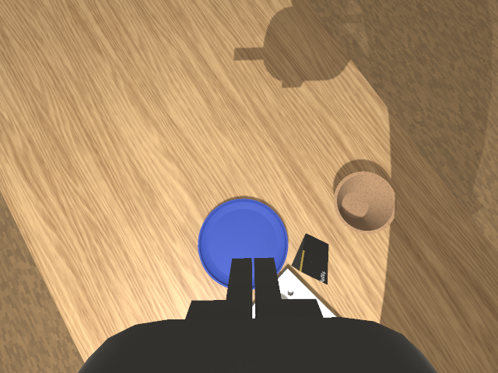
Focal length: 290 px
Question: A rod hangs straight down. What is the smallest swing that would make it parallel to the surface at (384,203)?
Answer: 27 degrees

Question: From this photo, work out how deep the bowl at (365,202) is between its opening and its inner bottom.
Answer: 4 cm

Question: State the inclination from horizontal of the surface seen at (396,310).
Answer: 0 degrees

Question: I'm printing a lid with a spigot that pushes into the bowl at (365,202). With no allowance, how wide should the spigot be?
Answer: 9 cm

